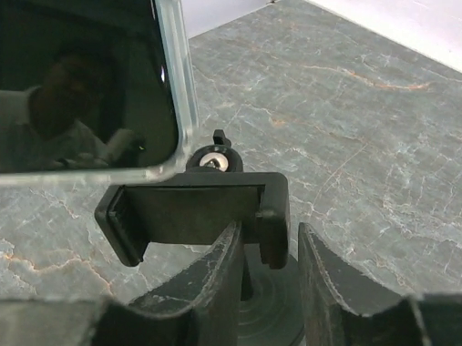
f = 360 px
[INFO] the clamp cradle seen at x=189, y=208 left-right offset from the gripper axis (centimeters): 3.5 to the left
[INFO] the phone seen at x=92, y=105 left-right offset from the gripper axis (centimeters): 4.5 to the left
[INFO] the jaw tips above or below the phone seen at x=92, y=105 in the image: below
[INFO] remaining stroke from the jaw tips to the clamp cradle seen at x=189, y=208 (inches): 0.4
